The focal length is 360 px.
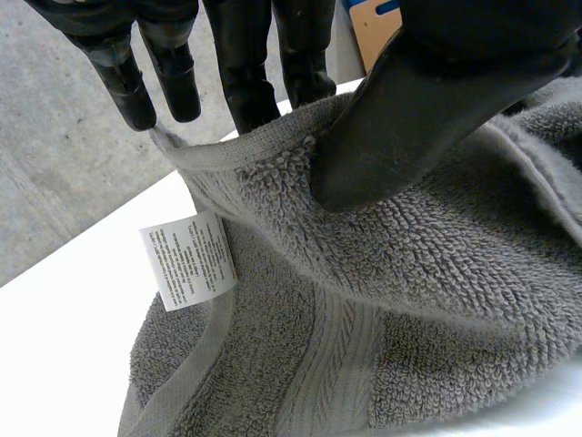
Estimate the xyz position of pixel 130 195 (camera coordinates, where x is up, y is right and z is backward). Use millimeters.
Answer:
(52, -321, -708)

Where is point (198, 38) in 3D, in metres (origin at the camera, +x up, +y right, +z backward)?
(0.427, -0.218, -0.828)

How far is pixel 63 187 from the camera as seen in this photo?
61.8 cm

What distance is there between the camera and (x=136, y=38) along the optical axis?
715 mm

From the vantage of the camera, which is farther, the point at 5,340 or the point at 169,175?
the point at 169,175

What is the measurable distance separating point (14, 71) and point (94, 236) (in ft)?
0.95

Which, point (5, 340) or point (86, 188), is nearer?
point (5, 340)

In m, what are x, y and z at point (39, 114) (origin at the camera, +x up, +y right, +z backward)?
(0.179, -0.421, -0.590)

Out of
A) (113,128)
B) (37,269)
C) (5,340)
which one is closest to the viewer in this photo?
(5,340)

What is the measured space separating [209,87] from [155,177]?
0.876 ft

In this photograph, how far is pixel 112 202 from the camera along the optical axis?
682 mm

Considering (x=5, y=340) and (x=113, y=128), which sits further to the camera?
(x=113, y=128)

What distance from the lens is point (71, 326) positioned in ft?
1.14

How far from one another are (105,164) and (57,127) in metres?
0.10

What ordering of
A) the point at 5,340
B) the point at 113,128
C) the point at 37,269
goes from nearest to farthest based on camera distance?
the point at 5,340 < the point at 37,269 < the point at 113,128

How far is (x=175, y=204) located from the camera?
1.899 ft

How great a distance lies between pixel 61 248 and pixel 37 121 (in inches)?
8.43

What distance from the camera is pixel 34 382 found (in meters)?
0.29

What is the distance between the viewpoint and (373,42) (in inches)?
53.31

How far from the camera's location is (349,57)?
1.35 meters

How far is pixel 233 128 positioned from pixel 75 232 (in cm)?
44.8

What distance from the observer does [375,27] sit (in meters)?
1.32

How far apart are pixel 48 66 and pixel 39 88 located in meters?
0.04
